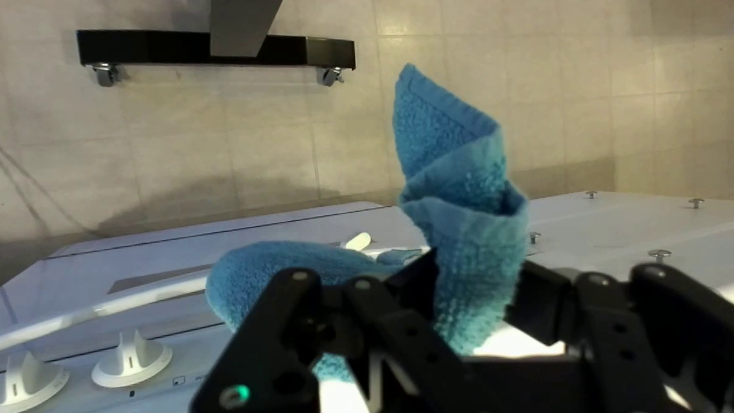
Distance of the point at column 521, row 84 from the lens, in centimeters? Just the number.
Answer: 148.3
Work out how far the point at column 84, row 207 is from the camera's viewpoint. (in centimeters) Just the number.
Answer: 113.0
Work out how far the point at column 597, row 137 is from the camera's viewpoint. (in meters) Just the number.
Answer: 1.605
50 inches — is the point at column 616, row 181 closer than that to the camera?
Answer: no
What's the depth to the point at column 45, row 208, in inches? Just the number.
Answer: 43.4
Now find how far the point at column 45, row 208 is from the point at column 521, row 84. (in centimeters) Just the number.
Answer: 141.9
